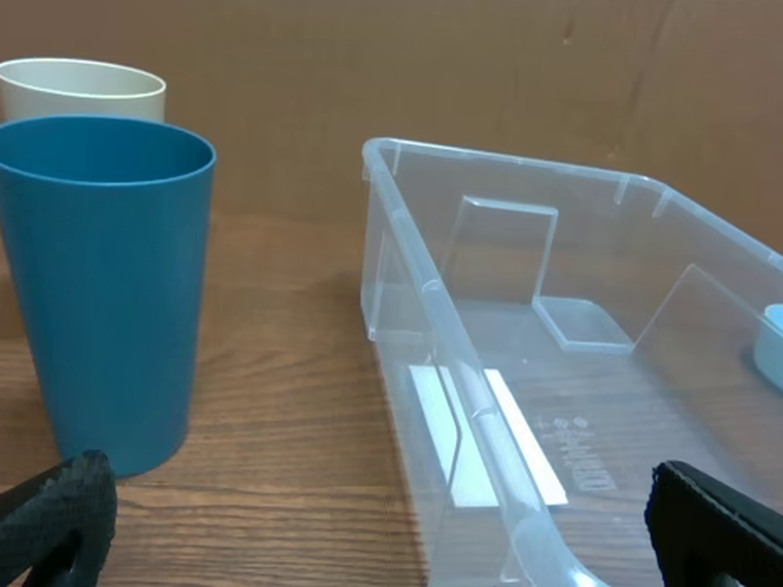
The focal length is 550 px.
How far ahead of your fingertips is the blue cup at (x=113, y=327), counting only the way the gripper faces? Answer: Roughly 0.127 metres.
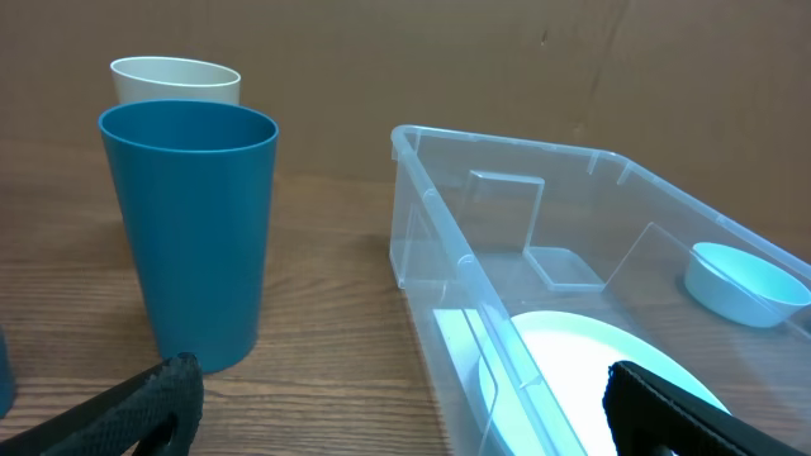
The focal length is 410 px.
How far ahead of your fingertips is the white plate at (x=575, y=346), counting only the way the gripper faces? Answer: Roughly 0.194 metres.
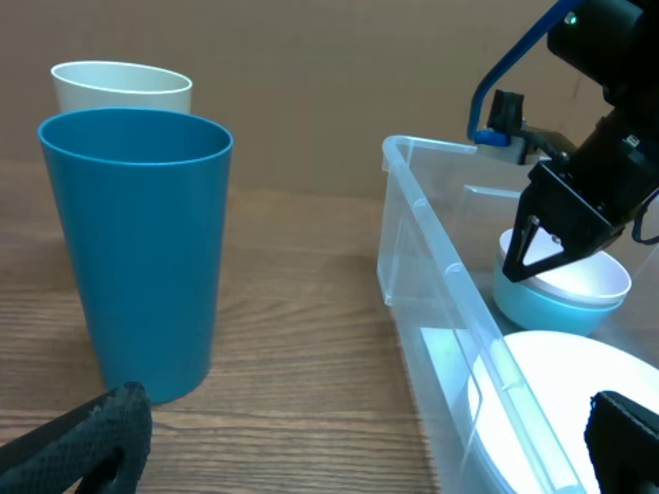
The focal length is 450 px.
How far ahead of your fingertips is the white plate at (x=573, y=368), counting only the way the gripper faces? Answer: Roughly 0.194 metres.
